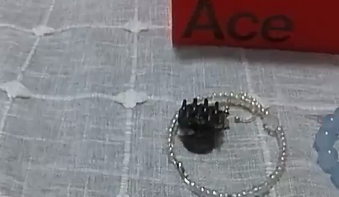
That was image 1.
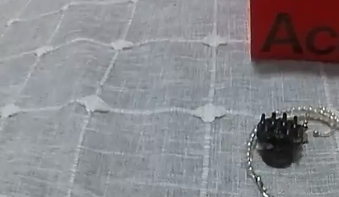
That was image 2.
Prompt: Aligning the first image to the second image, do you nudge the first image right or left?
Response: right

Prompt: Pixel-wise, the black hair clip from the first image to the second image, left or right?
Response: right

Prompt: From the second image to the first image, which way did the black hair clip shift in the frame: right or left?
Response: left

